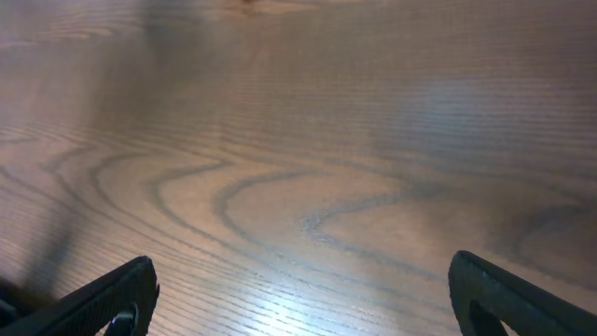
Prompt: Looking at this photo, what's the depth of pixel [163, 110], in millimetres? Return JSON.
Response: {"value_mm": 364}

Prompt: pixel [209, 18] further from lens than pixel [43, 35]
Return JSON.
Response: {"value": false}

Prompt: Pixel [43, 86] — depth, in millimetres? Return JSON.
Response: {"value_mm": 493}

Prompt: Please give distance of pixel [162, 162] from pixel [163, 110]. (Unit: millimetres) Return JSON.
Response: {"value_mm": 69}

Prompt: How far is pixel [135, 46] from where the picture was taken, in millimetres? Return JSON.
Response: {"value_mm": 425}

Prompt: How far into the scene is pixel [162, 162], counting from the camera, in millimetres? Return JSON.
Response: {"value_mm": 339}

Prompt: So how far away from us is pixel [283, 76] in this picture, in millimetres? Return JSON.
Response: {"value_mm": 309}

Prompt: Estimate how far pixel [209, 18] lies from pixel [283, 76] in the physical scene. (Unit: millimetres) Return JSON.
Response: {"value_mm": 153}

